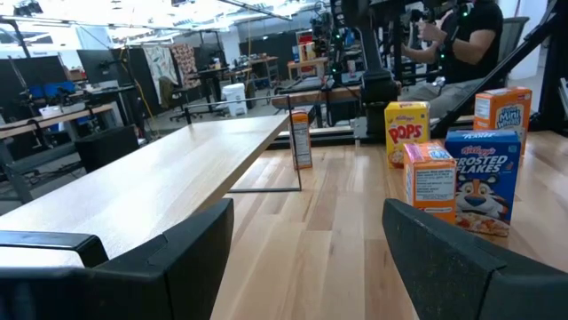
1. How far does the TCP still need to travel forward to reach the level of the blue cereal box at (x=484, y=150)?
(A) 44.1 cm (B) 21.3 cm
B
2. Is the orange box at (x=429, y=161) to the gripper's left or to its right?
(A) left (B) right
B
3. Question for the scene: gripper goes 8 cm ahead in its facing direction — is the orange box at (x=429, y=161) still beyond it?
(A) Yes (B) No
A
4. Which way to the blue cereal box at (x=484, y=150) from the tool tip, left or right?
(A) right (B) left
A
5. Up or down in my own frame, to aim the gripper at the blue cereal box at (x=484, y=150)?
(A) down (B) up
A
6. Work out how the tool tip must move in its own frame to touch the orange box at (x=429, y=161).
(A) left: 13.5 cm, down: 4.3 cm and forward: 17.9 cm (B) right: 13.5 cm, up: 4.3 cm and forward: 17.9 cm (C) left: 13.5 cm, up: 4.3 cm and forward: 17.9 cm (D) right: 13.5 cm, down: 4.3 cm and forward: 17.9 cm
D
